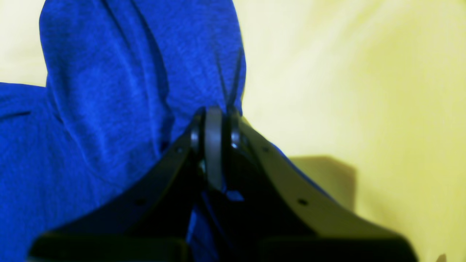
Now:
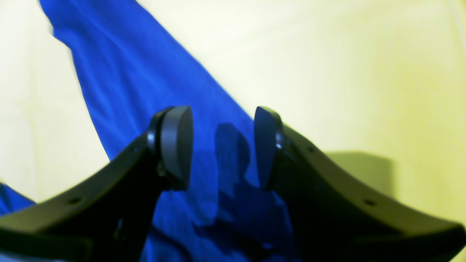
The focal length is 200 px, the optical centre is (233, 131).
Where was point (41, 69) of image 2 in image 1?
out of view
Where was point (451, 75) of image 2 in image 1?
out of view
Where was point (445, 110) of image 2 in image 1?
out of view
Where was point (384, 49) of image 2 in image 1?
out of view
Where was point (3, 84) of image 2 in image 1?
out of view
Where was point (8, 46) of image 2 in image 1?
out of view
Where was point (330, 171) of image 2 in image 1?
on the gripper
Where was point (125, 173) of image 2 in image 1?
on the gripper
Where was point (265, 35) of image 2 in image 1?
out of view
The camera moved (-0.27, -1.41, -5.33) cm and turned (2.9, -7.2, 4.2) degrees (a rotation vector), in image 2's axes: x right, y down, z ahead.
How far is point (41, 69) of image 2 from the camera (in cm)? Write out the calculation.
In image 1: out of view, so can't triangulate
Depth by eye ≈ 26.0 cm
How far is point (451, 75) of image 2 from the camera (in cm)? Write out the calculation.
In image 1: out of view, so can't triangulate
Depth by eye ≈ 11.9 cm
